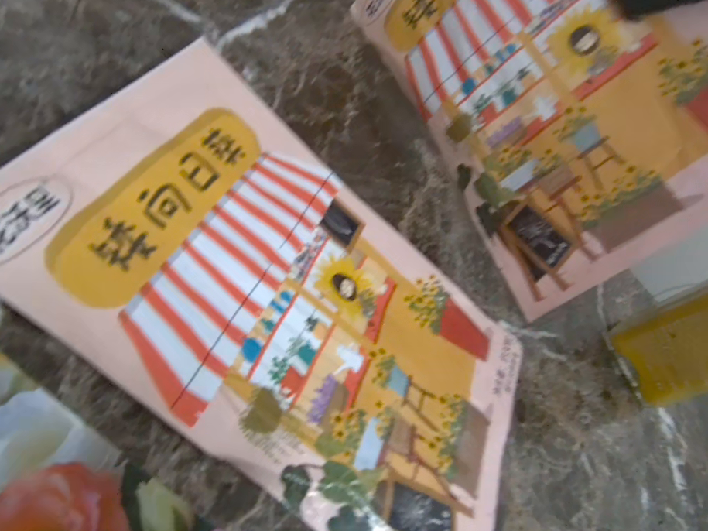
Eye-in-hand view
Q1. From where this photo was taken, how far away is the spot at pixel (x=346, y=282)? No need to be exact.
A1. About 18 cm from the camera.

Q2. Is the distance from the camera to the spot at pixel (x=309, y=474) greater than the distance to the spot at pixel (x=688, y=494)?
A2. Nope.

Q3. The spot at pixel (x=124, y=292) and the spot at pixel (x=464, y=109): which is further from the camera?
A3. The spot at pixel (x=464, y=109) is further.

Q4. Estimate the camera's range to the spot at pixel (x=525, y=125). No need to be exact.
A4. 23 cm.

Q5. What is the depth value of the spot at pixel (x=275, y=63)? No need to be exact.
A5. The depth is 22 cm.

